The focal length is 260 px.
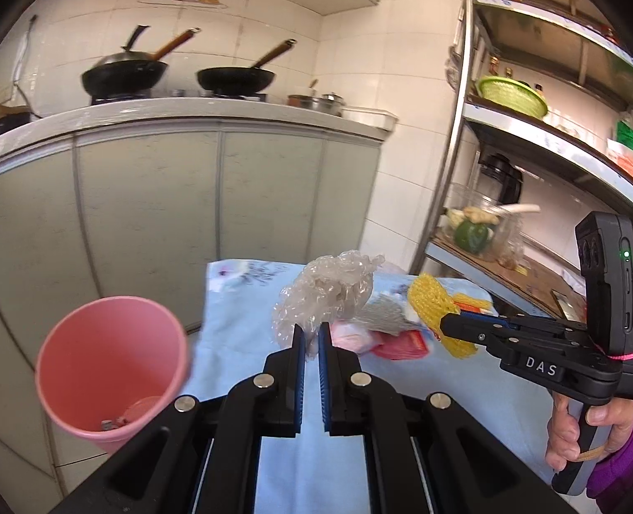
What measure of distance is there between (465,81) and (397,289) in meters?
0.550

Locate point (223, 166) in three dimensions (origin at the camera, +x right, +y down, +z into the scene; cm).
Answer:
(-25.6, -25.3, 64.6)

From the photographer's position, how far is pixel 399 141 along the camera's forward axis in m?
1.023

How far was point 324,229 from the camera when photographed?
1080mm

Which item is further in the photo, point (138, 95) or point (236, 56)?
point (236, 56)

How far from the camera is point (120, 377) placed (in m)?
0.304

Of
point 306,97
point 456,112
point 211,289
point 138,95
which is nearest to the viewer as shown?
point 211,289

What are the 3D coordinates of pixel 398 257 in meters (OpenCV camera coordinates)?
(0.394, 0.001, 1.189)

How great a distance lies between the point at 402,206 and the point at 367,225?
229 millimetres

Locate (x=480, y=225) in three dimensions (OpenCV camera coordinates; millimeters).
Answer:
(414, -83, 550)

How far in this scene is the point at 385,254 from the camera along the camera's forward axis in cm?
123.8

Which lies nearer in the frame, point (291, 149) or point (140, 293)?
point (140, 293)

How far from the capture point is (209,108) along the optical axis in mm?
525

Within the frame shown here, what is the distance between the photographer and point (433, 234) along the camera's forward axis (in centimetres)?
64.2

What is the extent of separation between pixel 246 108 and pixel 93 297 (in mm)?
667

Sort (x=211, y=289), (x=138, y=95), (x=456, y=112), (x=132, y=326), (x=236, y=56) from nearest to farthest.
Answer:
(x=132, y=326) < (x=211, y=289) < (x=456, y=112) < (x=138, y=95) < (x=236, y=56)

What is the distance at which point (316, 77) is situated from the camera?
1237mm

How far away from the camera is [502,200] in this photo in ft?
2.092

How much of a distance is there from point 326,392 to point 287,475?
0.545 feet

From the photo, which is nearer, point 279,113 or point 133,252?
point 133,252

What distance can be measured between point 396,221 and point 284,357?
1141 mm

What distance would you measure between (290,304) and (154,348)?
0.334 meters

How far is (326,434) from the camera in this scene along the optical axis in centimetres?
20.3
